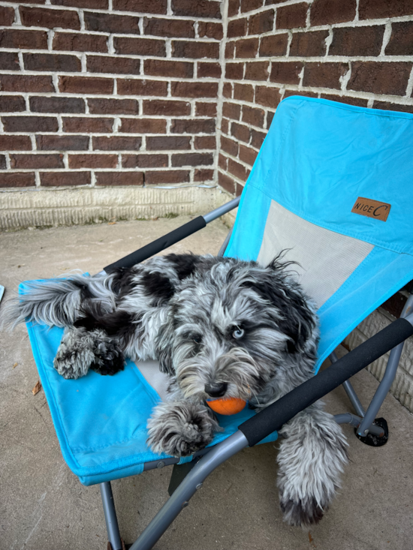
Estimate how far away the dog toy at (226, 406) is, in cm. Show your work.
Opposite edges: (208, 405), (246, 403)
Physical size ≈ 6.0 cm
Size in pixels = √((246 − 208)² + (405 − 403)²) = 38 px
Focal length ≈ 420 px
Depth = focal length × physical size / size in pixels = 420 × 6.0 / 38 = 66.3 cm
